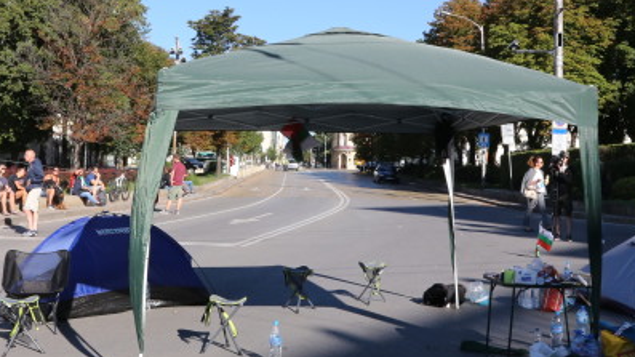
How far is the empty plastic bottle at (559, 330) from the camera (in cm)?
771.5
